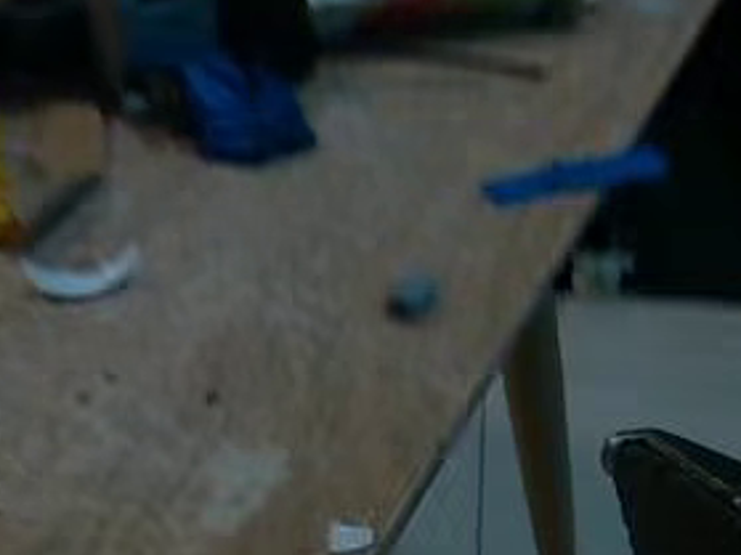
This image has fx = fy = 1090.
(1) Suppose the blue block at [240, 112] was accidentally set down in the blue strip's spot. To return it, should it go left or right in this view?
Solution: left
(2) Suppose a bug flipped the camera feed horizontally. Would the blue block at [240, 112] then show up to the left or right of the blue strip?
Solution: right
